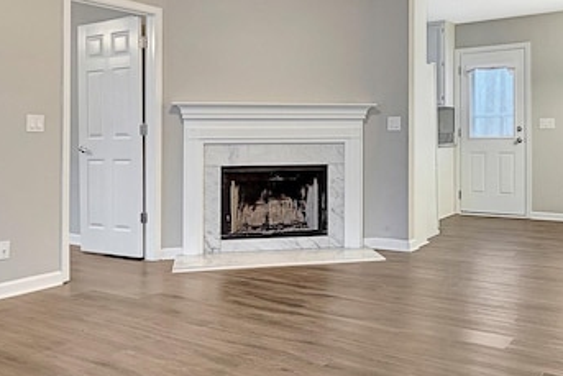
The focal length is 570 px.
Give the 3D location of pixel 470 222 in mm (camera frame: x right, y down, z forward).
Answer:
(2316, 420, 6798)

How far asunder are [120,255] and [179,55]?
5.83 feet

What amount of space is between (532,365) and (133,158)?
3.51 m

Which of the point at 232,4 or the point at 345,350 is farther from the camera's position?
the point at 232,4

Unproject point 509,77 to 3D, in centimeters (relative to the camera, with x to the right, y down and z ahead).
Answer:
(296, -142, 705)

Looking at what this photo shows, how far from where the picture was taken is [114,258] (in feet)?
16.4

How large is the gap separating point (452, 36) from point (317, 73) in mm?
3079

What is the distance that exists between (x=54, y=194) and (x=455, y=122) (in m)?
5.15

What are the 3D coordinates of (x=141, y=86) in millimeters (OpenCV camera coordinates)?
(-1140, -848, 4779)

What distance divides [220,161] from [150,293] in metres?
1.51

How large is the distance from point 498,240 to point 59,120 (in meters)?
4.11

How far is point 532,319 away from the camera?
10.2 feet

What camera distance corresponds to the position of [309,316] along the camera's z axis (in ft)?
10.8

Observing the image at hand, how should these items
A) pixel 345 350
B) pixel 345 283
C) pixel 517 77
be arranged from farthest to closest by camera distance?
pixel 517 77, pixel 345 283, pixel 345 350

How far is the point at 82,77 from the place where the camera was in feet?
17.4

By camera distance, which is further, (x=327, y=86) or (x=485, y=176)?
(x=485, y=176)

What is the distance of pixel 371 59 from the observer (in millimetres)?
5261

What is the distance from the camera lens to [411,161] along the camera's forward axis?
509 centimetres

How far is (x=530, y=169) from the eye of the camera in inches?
273

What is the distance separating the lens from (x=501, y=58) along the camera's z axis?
707 cm

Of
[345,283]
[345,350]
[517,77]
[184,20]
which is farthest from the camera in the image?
[517,77]

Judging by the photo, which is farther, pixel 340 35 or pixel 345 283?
pixel 340 35

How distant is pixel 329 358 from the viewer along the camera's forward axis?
104 inches
